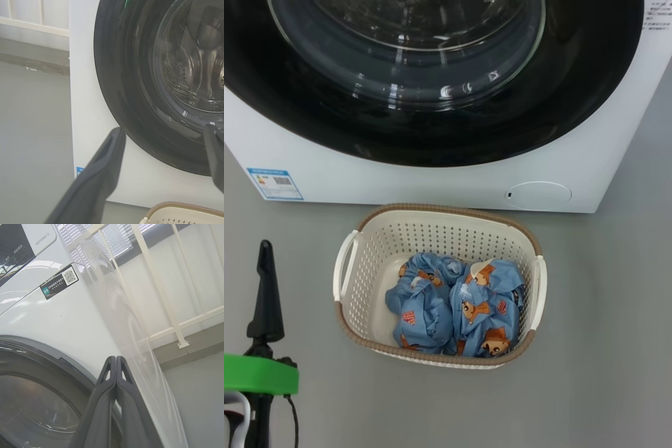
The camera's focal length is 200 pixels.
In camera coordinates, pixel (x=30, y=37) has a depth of 1356mm.
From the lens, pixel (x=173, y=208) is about 444mm away.
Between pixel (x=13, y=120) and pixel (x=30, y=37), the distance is 683mm.
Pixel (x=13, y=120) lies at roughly 878mm from the camera.
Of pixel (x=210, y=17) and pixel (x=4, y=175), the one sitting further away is pixel (x=4, y=175).
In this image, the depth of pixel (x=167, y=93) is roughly 381mm.
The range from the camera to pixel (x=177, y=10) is 305mm.
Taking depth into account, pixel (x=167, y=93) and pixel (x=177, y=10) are 150mm apart.
